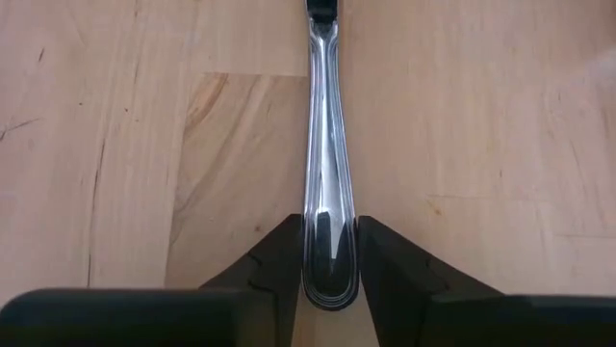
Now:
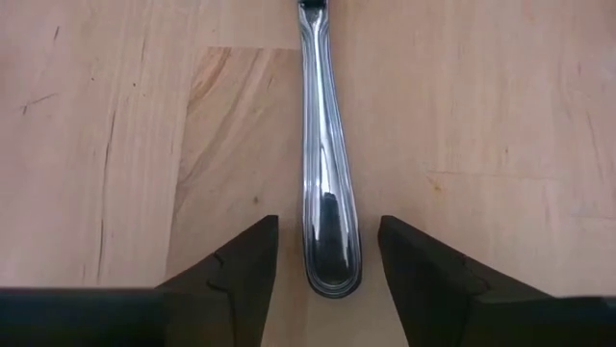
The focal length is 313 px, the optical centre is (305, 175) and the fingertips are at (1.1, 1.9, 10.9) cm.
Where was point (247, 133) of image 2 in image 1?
[247, 160]
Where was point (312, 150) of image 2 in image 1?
[315, 176]
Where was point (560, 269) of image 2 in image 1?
[557, 290]
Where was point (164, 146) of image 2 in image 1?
[156, 174]
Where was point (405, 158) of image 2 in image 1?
[405, 184]
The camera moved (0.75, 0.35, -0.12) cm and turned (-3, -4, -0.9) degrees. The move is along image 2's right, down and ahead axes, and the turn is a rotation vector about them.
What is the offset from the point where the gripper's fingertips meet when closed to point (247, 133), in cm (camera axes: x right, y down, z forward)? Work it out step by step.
In image 1: (247, 160)
Lens distortion: small
With the camera's turn undone = (247, 160) rotated by (3, 4, 0.9) degrees = (270, 143)
Parallax in x = 270 - 247 = 23 px
Pixels from centre = 270 - 305 = -35 px
Depth = (focal length * move right - pixels from centre * move ahead) / parallax = (313 * 0.75 - (-35) * (-0.12)) / 23 = (234.75 - 4.2) / 23 = 230.55 / 23 = 10.0 cm
Right of the camera = (x - centre x) * depth / focal length = (247 - 305) * 10.0 / 313 = -1.9 cm
Down from the camera = (y - centre y) * depth / focal length = (133 - 175) * 10.0 / 313 = -1.3 cm
Offset = (right, down, depth) - fingertips = (-1.9, -1.3, 10.0) - (1.1, 1.9, 10.9) = (-3.0, -3.2, -0.9) cm
Between the fingers? no
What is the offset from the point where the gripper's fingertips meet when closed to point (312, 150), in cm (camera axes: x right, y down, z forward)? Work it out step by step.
In image 1: (315, 176)
Lens distortion: small
With the camera's turn undone = (315, 176) rotated by (3, 4, 0.9) degrees = (337, 160)
Parallax in x = 337 - 312 = 25 px
Pixels from centre = 337 - 305 = 32 px
Depth = (focal length * move right - pixels from centre * move ahead) / parallax = (313 * 0.75 - 32 * (-0.12)) / 25 = (234.75 - (-3.84)) / 25 = 238.59 / 25 = 9.5 cm
Right of the camera = (x - centre x) * depth / focal length = (312 - 305) * 9.5 / 313 = 0.2 cm
Down from the camera = (y - centre y) * depth / focal length = (150 - 175) * 9.5 / 313 = -0.8 cm
Offset = (right, down, depth) - fingertips = (0.2, -0.8, 9.5) - (1.1, 1.9, 10.9) = (-0.9, -2.7, -1.4) cm
Between the fingers? no
